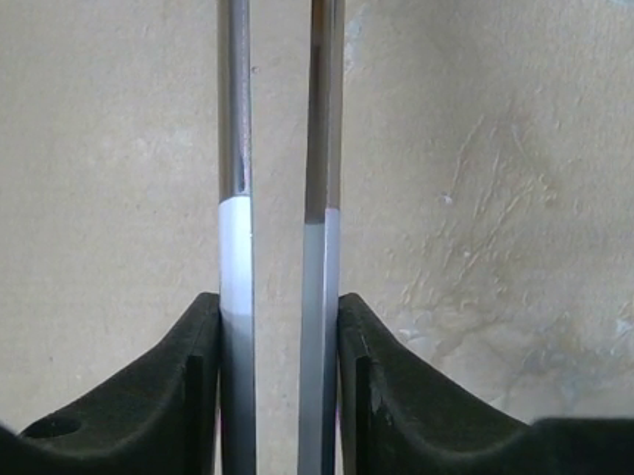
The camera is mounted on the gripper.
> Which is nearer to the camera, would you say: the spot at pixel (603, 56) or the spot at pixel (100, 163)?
I'd say the spot at pixel (603, 56).
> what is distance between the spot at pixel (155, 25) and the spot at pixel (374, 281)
I get 0.122 m.
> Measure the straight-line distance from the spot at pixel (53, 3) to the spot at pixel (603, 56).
I get 0.194 m.
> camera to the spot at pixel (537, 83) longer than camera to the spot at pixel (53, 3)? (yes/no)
No
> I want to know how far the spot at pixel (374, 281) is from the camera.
The spot at pixel (374, 281) sits about 0.226 m away.
